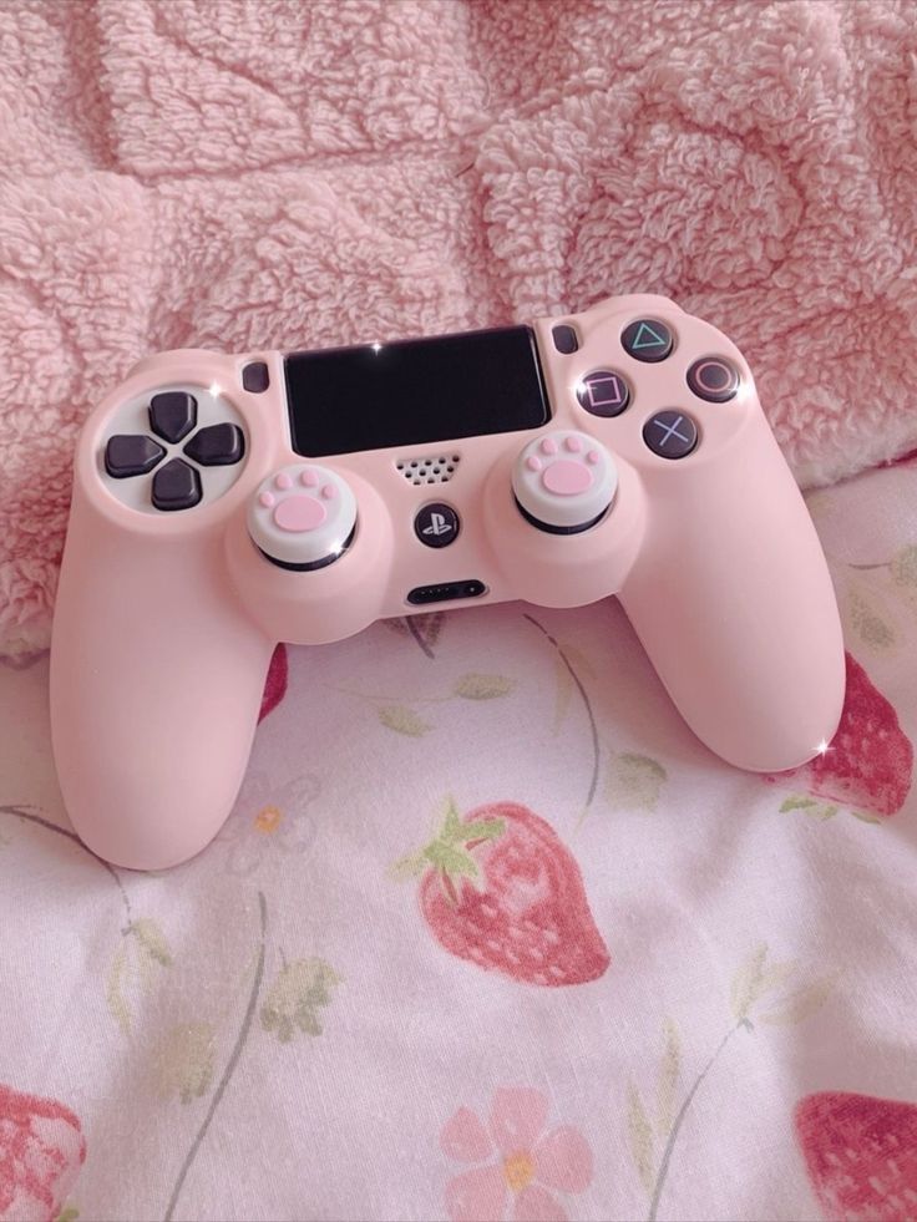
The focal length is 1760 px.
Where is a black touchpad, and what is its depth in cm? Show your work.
Pixel: (414, 391)
Edges: (289, 406), (541, 376)
Size in the image = √((541 − 289)² + (406 − 376)²) = 254 px
Physical size ≈ 5.4 cm
Depth = focal length × physical size ÷ size in the image = 1760 × 5.4 ÷ 254 = 37.4 cm
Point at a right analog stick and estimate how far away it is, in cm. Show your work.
Pixel: (565, 482)
Edges: (518, 506), (611, 456)
Size in the image = √((611 − 518)² + (506 − 456)²) = 106 px
Physical size ≈ 2.1 cm
Depth = focal length × physical size ÷ size in the image = 1760 × 2.1 ÷ 106 = 34.9 cm
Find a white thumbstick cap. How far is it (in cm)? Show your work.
Pixel: (303, 516)
Edges: (249, 533), (355, 498)
Size in the image = √((355 − 249)² + (533 − 498)²) = 112 px
Physical size ≈ 2.2 cm
Depth = focal length × physical size ÷ size in the image = 1760 × 2.2 ÷ 112 = 34.6 cm
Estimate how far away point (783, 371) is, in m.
0.409
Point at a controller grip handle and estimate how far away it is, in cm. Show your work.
Pixel: (148, 691)
Edges: (141, 542), (160, 867)
Size in the image = √((160 − 141)² + (867 − 542)²) = 326 px
Physical size ≈ 6.7 cm
Depth = focal length × physical size ÷ size in the image = 1760 × 6.7 ÷ 326 = 36.2 cm
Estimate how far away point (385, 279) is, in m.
0.422
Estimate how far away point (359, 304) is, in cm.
42.0
